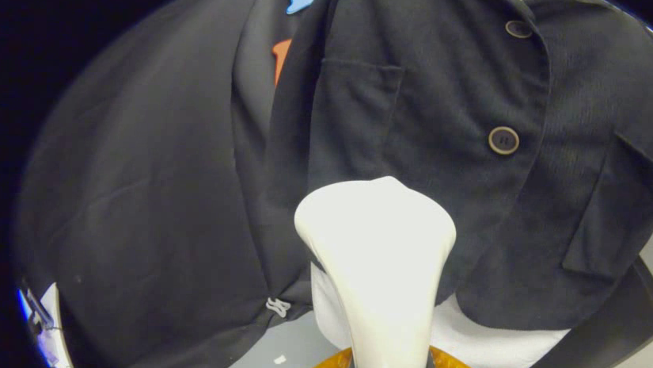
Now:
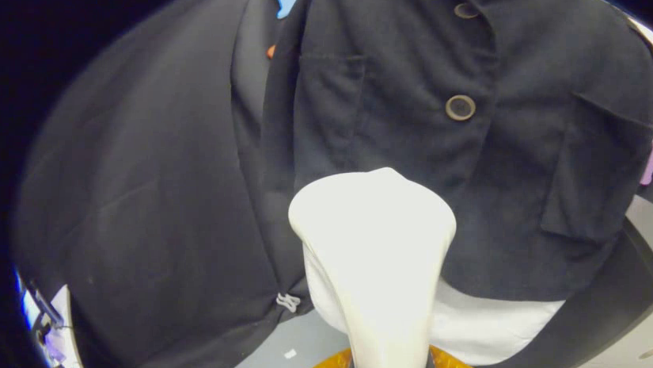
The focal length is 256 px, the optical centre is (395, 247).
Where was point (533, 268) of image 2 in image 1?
[549, 302]
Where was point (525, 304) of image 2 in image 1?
[534, 333]
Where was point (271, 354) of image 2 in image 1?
[260, 360]
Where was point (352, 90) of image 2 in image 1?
[384, 106]
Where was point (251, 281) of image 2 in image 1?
[241, 285]
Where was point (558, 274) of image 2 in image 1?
[569, 307]
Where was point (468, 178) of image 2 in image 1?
[505, 216]
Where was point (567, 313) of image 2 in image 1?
[571, 340]
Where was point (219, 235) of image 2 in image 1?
[211, 238]
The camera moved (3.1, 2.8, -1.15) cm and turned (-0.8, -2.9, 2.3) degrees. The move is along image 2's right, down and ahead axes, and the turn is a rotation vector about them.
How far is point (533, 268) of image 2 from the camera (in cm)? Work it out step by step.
Match in image 1: (549, 302)
Lens distortion: too large to triangulate
Depth ≈ 20.8 cm
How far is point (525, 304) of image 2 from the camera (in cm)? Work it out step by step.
Match in image 1: (534, 333)
Lens distortion: too large to triangulate
Depth ≈ 24.0 cm
